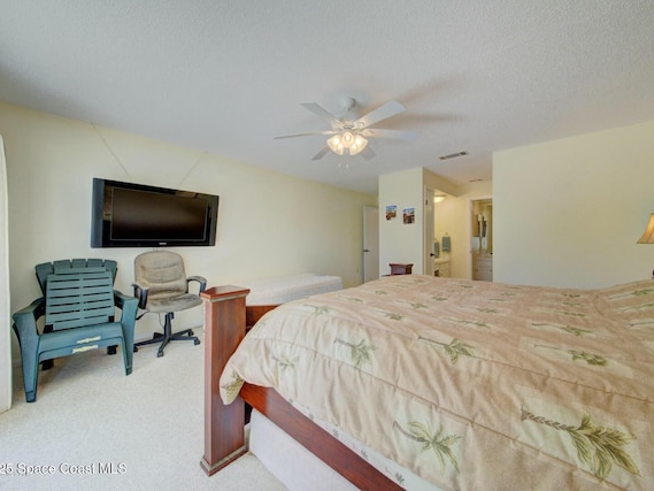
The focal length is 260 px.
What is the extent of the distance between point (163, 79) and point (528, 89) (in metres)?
2.90

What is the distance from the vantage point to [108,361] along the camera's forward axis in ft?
8.52

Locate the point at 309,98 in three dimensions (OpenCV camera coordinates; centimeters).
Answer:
(-14, -127, 223)

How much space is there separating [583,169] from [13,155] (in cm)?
591

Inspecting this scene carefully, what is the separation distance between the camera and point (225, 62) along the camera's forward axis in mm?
1838

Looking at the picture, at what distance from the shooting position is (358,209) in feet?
20.3

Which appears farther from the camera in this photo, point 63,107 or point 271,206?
point 271,206

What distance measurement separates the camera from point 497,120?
256cm

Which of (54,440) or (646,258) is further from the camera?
(646,258)

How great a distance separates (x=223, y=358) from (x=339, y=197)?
478 centimetres

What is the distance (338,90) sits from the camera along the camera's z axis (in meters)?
2.11

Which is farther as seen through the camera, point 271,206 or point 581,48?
point 271,206

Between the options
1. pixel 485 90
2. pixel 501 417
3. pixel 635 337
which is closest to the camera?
pixel 501 417

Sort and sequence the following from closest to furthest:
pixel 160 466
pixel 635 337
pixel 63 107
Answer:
pixel 635 337
pixel 160 466
pixel 63 107

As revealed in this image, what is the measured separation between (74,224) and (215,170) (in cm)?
166

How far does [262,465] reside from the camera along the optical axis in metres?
1.37

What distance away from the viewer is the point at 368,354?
903 millimetres

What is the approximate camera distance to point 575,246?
296 cm

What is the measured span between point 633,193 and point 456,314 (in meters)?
3.18

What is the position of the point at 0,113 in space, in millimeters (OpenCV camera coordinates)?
(-2934, -1191, 2461)

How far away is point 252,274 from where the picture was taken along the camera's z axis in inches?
166

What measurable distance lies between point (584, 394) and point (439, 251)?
17.5ft

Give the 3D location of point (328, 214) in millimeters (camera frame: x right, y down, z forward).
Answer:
(49, -656, 5483)
